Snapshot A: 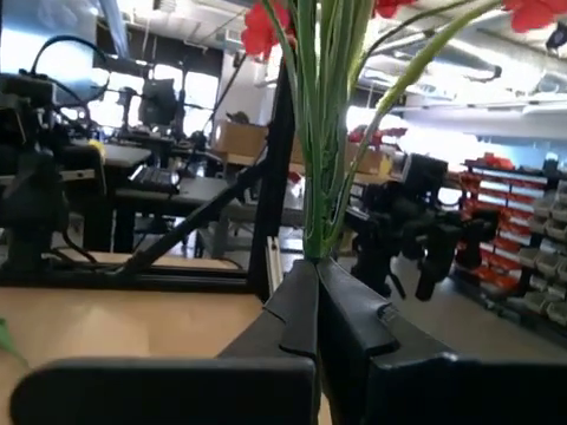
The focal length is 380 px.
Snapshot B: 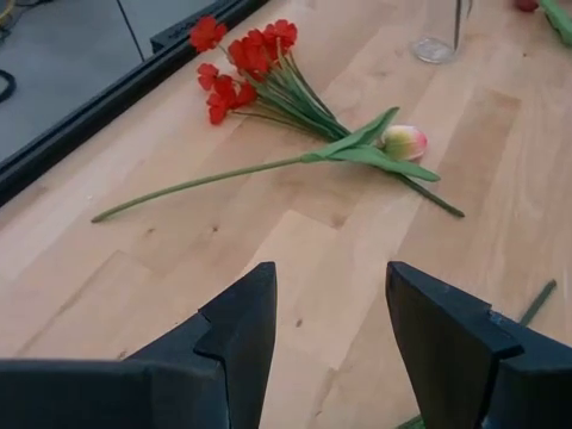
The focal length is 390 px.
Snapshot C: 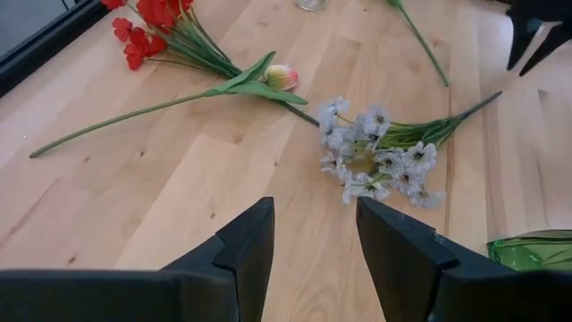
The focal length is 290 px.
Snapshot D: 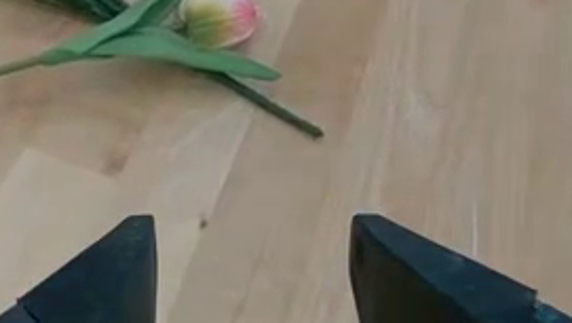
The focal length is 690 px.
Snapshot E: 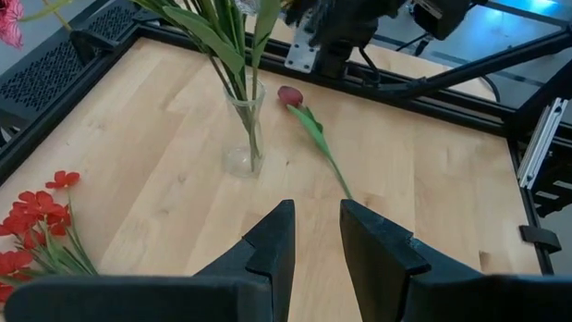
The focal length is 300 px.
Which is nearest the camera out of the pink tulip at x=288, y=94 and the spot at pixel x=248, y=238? spot at pixel x=248, y=238
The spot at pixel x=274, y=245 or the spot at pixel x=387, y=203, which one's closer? spot at pixel x=274, y=245
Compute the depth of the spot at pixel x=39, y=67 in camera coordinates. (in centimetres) 85.7
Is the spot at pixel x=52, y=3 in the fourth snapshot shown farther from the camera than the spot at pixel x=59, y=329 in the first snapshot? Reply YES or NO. NO
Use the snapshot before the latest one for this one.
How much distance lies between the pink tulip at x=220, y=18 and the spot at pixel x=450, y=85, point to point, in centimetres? 13.4
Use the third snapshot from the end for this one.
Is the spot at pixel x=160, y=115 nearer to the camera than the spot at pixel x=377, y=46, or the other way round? spot at pixel x=160, y=115
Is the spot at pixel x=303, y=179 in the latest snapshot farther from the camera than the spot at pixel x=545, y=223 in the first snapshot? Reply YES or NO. NO
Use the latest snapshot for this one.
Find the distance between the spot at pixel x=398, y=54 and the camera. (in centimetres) 66.4
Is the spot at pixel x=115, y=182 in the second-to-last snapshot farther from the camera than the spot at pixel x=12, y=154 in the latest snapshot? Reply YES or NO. NO
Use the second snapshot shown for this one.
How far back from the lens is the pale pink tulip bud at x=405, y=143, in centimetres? 33.0
